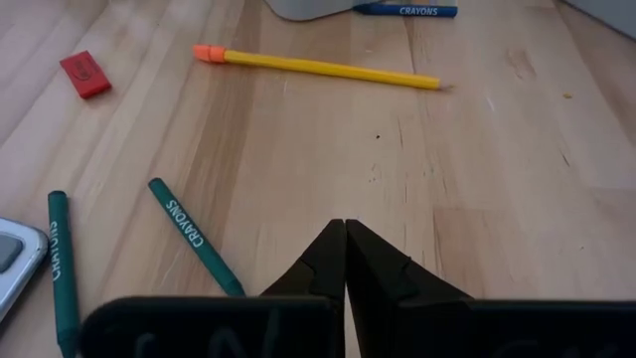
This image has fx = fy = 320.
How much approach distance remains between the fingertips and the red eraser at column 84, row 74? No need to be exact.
About 13 centimetres
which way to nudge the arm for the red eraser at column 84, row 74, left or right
Left
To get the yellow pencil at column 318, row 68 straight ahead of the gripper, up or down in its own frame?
Up
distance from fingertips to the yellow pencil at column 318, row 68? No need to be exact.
About 16 centimetres
